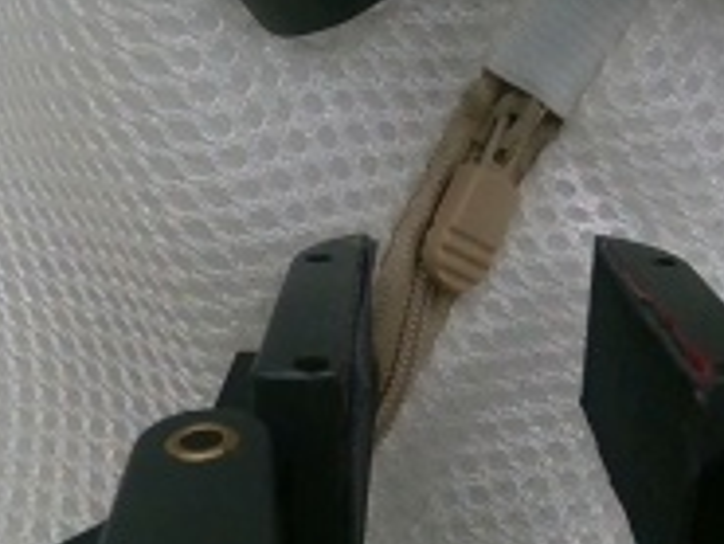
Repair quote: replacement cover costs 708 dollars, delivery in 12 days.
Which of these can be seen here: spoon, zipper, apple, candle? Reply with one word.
Zipper
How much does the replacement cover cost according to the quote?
708 dollars
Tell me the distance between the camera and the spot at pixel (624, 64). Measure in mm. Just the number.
135
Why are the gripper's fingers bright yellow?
They aren't yellow; the gripper's fingers are black or very dark.
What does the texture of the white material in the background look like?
It is a mesh covered in small, rounded holes like a honeycomb.
